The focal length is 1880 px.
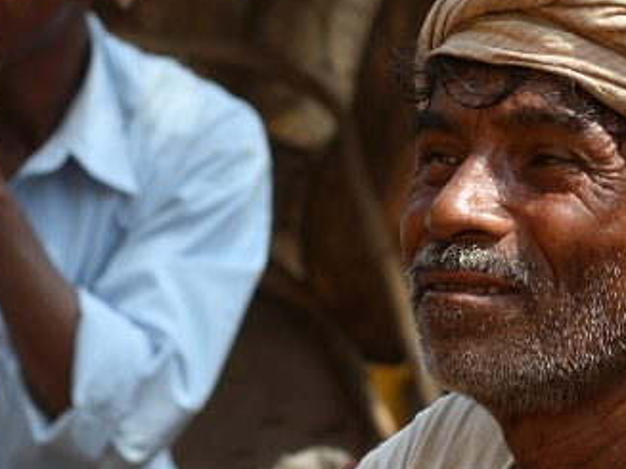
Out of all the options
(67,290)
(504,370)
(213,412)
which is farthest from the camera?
(213,412)

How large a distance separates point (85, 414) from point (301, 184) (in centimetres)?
195

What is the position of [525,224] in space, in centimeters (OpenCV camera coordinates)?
(26, -1, 227)

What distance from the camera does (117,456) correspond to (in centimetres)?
367

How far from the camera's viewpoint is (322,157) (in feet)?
17.8

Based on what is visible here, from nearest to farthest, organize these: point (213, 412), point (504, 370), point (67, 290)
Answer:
point (504, 370) → point (67, 290) → point (213, 412)

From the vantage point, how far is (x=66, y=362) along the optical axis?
3582mm

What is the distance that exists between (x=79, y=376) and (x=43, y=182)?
0.56 m

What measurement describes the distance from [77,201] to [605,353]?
6.29ft

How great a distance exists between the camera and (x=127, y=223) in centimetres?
398

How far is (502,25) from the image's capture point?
2327 millimetres

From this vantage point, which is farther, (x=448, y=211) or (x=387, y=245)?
(x=387, y=245)

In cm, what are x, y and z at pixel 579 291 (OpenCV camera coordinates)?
(32, 7, 226)

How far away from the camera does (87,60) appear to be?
4129 mm

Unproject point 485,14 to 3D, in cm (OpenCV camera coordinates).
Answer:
(22, -28, 237)

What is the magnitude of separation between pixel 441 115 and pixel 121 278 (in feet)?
5.10

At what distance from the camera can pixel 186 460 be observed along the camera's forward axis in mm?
4925

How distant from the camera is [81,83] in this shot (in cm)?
409

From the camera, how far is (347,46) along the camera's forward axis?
5273mm

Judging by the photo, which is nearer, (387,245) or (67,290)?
(67,290)

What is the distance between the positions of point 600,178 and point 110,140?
1.88 meters

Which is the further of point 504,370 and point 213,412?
point 213,412

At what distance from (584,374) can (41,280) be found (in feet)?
5.13
